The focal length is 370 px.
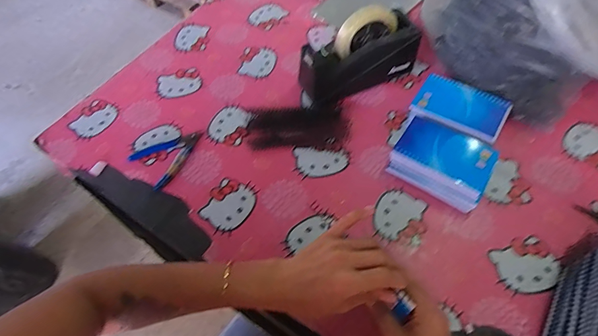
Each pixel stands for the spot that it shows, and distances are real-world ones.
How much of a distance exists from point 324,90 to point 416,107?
0.15 meters

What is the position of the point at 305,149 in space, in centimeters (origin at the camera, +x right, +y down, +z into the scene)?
(1.2, -3.0, 61.4)

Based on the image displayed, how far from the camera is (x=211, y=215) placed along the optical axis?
56.2cm

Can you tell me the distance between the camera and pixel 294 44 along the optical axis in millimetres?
764

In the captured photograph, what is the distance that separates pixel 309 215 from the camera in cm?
55.1

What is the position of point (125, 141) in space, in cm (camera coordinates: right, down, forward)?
(-30.2, -4.6, 64.2)

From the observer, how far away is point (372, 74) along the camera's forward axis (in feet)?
2.14

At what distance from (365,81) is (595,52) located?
33.4 centimetres

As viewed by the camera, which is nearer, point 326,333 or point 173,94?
point 326,333

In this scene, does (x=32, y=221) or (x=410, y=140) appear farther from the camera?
(x=32, y=221)

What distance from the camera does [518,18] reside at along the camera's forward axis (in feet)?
1.79

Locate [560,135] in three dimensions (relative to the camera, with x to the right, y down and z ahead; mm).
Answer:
(427, -53, 604)

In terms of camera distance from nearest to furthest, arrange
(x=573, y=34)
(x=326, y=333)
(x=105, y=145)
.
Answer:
(x=326, y=333)
(x=573, y=34)
(x=105, y=145)

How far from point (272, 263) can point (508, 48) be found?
49.0 centimetres

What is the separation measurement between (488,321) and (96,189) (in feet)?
1.99

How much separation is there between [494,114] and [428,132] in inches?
4.52

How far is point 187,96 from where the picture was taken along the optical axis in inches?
27.45

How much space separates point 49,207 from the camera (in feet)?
5.57

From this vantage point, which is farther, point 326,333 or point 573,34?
point 573,34

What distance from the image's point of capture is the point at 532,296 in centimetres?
47.3

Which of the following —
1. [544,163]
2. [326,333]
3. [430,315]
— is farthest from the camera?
[544,163]

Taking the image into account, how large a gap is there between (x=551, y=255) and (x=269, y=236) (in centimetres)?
38.6

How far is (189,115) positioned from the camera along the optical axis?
2.189 ft
